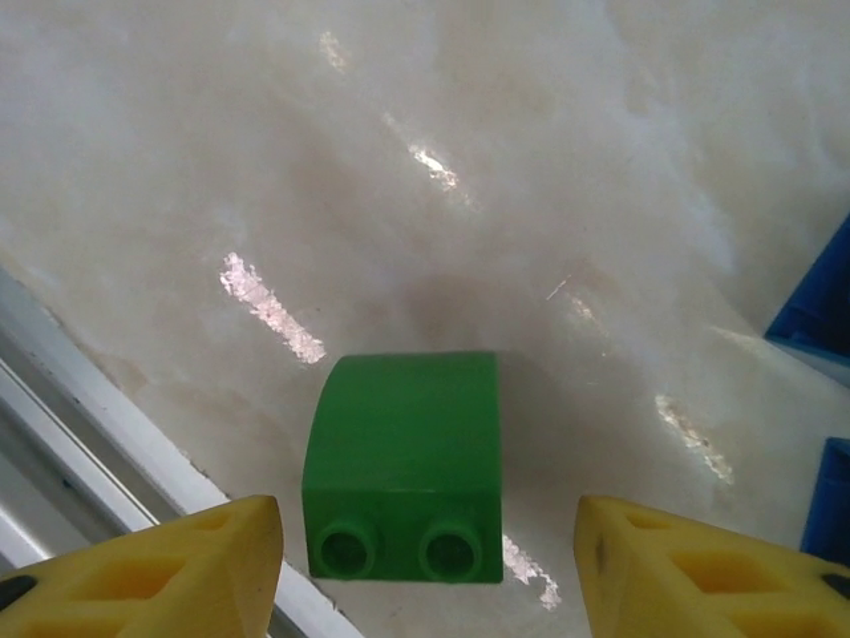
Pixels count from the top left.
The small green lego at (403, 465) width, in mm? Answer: Something like 31 mm.
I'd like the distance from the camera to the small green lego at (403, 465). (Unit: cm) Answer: It's about 8.2 cm away.
